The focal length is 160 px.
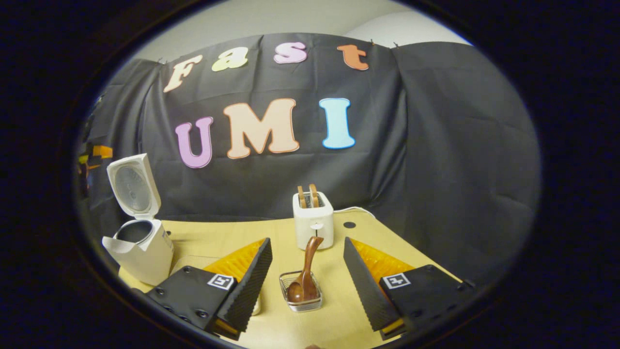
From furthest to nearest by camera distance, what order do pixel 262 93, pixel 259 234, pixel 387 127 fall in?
pixel 387 127, pixel 262 93, pixel 259 234

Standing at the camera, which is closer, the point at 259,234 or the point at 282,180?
the point at 259,234

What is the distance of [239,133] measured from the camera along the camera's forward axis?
0.683m

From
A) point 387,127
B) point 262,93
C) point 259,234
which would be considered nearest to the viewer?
point 259,234

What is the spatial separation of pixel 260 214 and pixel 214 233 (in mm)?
294

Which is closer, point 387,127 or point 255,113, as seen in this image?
point 255,113

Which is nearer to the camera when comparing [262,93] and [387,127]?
[262,93]

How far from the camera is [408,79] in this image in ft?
2.153

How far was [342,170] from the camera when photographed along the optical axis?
30.40 inches

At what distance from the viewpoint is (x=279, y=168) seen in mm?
757

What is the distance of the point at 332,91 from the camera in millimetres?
716

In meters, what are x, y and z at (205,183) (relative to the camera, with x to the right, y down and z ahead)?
(-0.567, 0.035, 0.698)

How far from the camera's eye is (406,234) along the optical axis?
834mm

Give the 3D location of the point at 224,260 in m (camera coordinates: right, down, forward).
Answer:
(-0.066, 0.072, 0.091)

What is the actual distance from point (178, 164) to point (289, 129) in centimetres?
66.7

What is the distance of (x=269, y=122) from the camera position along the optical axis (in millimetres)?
701

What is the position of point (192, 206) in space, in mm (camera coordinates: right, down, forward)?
(-685, 185, 697)

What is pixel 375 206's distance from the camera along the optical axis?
85.0 cm

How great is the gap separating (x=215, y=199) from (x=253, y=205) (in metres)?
0.222

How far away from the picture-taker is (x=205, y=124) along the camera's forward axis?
63.2 cm

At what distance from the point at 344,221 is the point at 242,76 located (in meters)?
1.013

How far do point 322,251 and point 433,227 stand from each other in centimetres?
70.1

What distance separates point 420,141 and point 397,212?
52.3 cm
